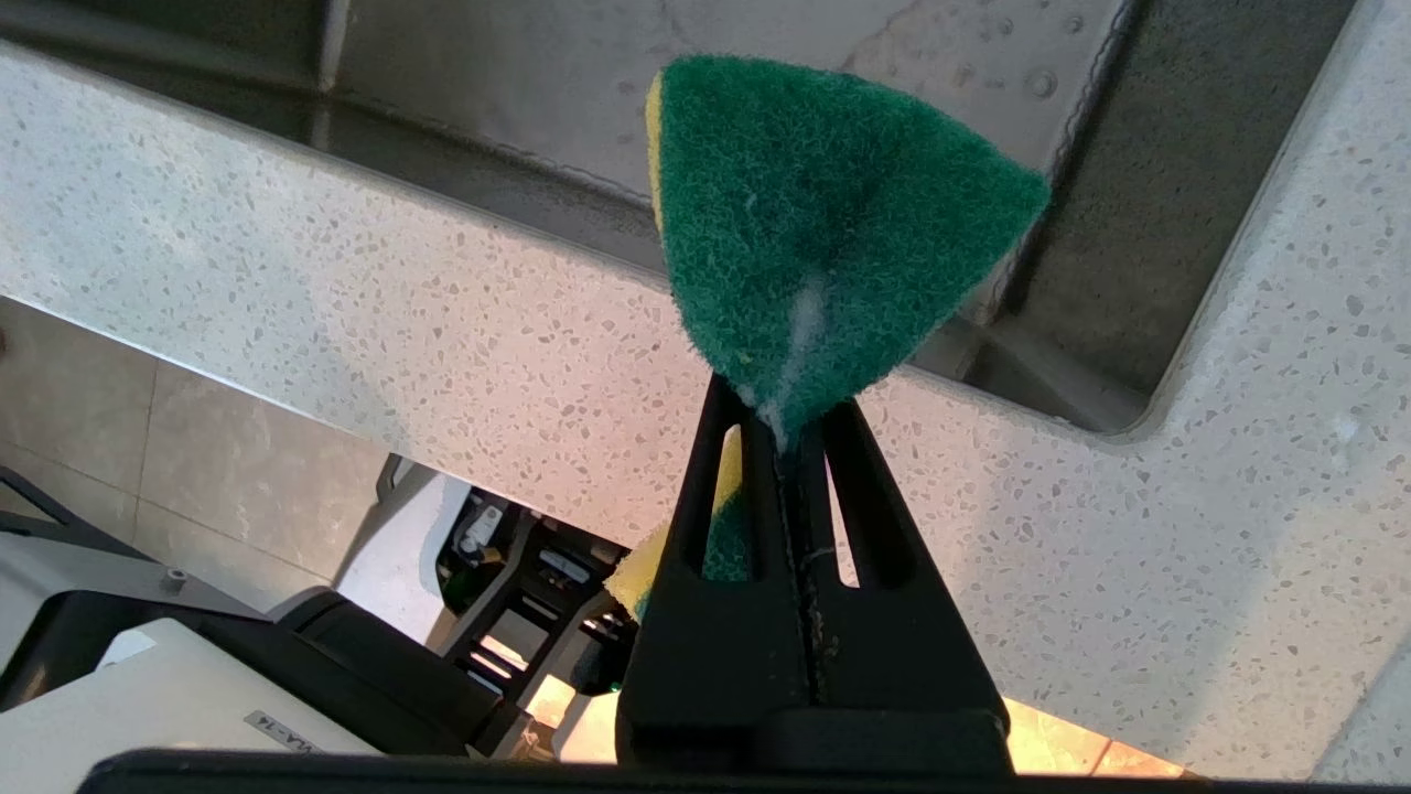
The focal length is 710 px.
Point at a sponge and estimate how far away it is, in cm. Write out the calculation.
Position in the image: (821, 220)
Endpoints: (704, 54), (927, 336)
Apparent size = sqrt((927 - 704)**2 + (336 - 54)**2) = 360 px
True size ~ 4.9 cm
Depth = focal length * true size / apparent size = 710 * 4.9 / 360 = 9.7 cm
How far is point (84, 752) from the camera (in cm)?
26.8
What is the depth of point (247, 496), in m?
1.386
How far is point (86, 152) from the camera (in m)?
0.283
